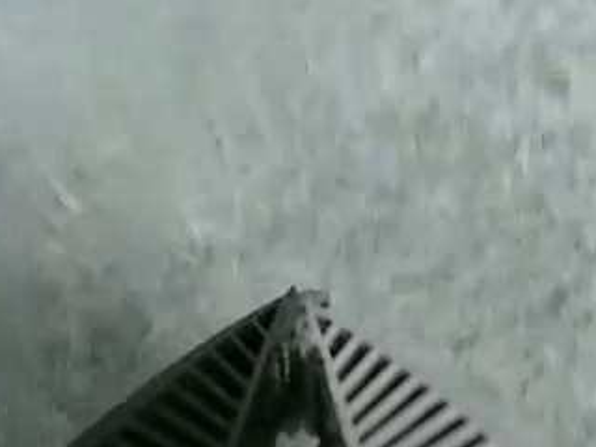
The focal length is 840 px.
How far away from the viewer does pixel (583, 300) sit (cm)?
roughly 22.5 cm
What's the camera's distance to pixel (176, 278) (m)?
roughly 0.252 m
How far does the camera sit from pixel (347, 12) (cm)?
roughly 28.7 cm
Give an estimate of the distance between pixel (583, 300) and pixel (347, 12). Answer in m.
roughly 0.127 m
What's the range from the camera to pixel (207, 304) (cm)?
roughly 24.6 cm
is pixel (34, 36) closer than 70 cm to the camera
yes
